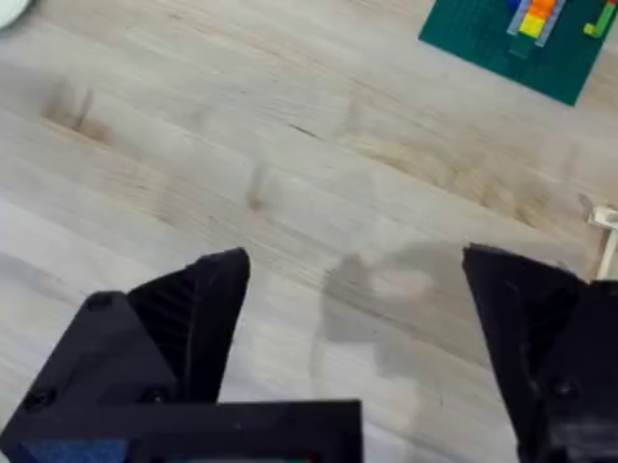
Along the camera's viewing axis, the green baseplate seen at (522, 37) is 36.4 cm out.
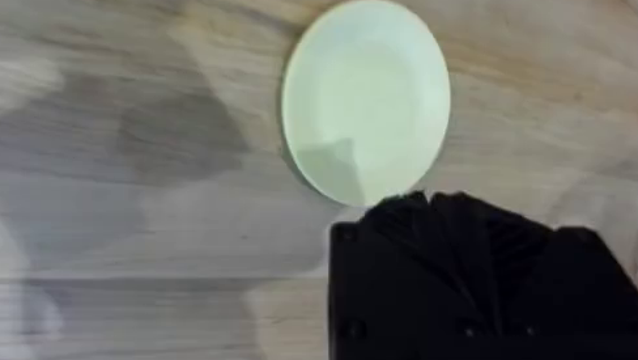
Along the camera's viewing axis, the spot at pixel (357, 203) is 28.1 cm out.
